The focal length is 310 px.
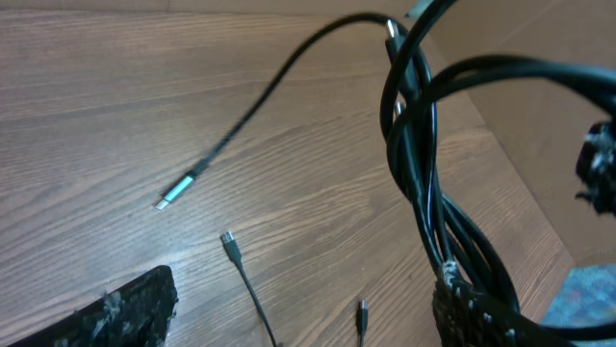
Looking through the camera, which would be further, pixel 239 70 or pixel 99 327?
pixel 239 70

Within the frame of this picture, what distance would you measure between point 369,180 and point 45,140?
0.47 m

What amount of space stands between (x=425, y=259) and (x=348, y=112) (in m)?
0.32

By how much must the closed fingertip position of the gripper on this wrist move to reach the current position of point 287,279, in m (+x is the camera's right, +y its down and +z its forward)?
(-0.029, 0.112, 0.338)

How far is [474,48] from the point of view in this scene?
85.7 cm

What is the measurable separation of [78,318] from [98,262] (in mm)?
341

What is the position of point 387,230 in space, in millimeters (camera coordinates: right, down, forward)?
(138, 100, 553)

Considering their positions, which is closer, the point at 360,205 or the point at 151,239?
the point at 151,239

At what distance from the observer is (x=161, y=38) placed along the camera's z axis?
49.4 centimetres

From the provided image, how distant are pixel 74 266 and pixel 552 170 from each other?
997 mm

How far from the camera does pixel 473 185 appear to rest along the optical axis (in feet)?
2.40

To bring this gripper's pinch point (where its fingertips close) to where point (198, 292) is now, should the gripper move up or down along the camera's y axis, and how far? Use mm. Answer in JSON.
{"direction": "down", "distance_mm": 109}

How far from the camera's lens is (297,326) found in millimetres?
414

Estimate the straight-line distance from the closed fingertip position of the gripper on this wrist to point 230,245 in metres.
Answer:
0.34

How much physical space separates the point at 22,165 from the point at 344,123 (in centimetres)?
47.7

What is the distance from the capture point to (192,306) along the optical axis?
366 millimetres

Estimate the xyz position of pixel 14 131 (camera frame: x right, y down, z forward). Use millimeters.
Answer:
(-335, -48, 353)

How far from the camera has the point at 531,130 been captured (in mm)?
805

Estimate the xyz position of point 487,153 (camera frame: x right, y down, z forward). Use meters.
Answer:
(0.470, -0.053, 0.819)

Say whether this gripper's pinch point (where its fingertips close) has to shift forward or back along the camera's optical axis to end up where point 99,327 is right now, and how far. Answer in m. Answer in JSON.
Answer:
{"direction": "back", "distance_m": 0.033}

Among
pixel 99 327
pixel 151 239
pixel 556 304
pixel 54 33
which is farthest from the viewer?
pixel 556 304

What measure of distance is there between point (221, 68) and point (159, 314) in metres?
0.50

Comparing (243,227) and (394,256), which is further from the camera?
(394,256)

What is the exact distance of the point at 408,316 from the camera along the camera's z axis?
502 millimetres

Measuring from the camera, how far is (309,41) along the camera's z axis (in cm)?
65.2

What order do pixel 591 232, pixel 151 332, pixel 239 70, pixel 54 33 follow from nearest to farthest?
1. pixel 151 332
2. pixel 54 33
3. pixel 239 70
4. pixel 591 232

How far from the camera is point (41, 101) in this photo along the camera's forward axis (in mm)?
378
